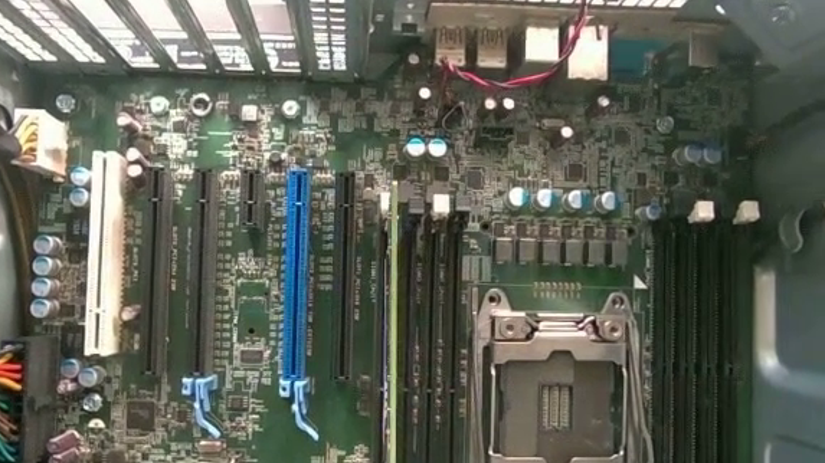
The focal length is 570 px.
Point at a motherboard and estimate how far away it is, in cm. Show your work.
Pixel: (304, 285)
Edge pixels: (40, 332), (749, 334)
Apparent span = √((749 - 40)² + (334 - 332)²) = 709 px
True span ≈ 31.6 cm
Distance from the camera = focal length × true span / apparent span = 570 × 31.6 / 709 = 25.4 cm
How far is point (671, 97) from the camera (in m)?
0.259
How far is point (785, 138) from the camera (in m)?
0.238
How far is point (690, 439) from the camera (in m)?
0.250
